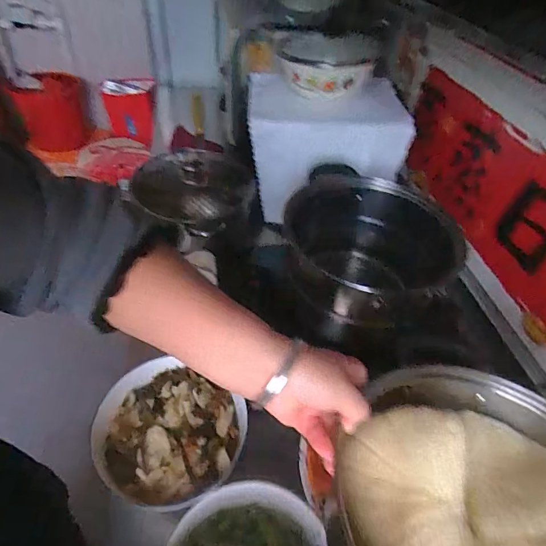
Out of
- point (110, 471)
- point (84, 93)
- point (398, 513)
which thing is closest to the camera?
point (398, 513)

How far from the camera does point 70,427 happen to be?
2.309ft

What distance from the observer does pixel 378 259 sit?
0.70 metres

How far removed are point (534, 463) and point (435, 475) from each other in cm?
13.5

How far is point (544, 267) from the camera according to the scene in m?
0.56

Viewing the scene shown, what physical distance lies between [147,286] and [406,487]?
0.25 metres

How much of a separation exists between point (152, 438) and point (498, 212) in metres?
0.62

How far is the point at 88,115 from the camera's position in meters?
1.91

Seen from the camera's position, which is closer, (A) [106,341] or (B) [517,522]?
(B) [517,522]

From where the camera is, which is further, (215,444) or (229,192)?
(229,192)

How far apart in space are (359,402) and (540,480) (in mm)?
186

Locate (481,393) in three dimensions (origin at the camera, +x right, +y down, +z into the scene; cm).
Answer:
(20.9, 12.1, 38.3)

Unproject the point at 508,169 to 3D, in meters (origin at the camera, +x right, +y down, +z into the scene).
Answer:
(0.378, -0.166, 0.613)

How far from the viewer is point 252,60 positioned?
2.924 ft

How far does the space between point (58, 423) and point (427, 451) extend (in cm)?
66.4

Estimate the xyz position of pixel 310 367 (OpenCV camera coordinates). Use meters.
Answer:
(0.029, 0.072, 0.293)

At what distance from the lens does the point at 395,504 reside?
286 mm

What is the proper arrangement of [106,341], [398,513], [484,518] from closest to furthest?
[398,513]
[484,518]
[106,341]

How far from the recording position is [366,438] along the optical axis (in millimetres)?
322

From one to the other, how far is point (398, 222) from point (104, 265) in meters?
0.52

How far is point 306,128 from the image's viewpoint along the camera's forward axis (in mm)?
723

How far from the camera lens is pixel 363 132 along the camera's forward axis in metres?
0.72

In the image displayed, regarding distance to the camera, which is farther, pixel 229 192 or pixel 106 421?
pixel 229 192
